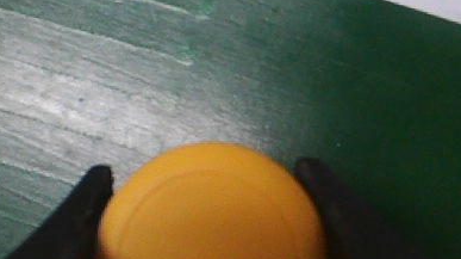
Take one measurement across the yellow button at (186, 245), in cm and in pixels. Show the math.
Actual span ≈ 3.5 cm
Edge pixels: (98, 245), (324, 245)
Span in pixels = 324 - 98 = 226 px
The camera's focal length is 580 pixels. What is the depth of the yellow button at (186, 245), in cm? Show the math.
Distance from the camera = focal length * actual span / span in pixels = 580 * 3.5 / 226 = 9.0 cm
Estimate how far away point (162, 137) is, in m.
0.166
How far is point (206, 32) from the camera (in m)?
0.172
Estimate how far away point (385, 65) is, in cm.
16.6
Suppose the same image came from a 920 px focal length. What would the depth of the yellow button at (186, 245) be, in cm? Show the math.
Distance from the camera = focal length * actual span / span in pixels = 920 * 3.5 / 226 = 14.2 cm
